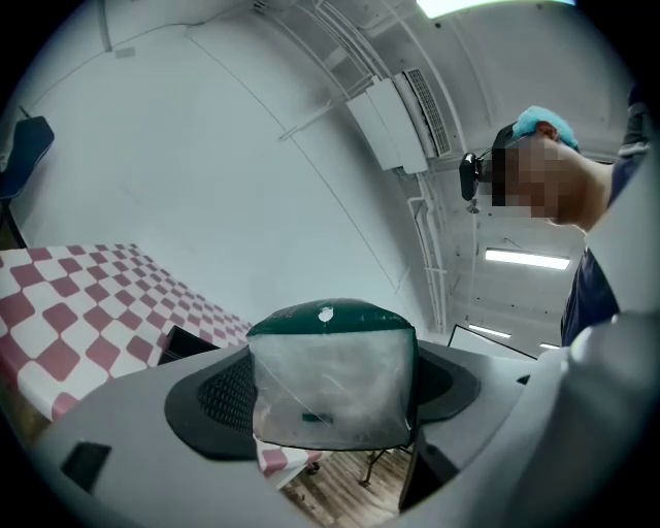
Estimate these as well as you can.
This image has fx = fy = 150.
Estimate the camera's range to point (419, 157).
That's 126 centimetres.
How far would I have to move to get from point (237, 260) to point (327, 289) in a straight line?
Roughly 87 centimetres.
distance camera point (327, 289)
It's about 154 centimetres away.
Depth reading at point (237, 260)?
I'd say 99 centimetres.
What's the camera depth reading for point (254, 199)?
Roughly 101 centimetres from the viewpoint.
For this photo, is point (361, 249) or point (320, 206) closer to the camera?
Closer: point (320, 206)
Measure the straight-line distance from point (465, 259) to point (320, 206).
It comes to 345 centimetres.
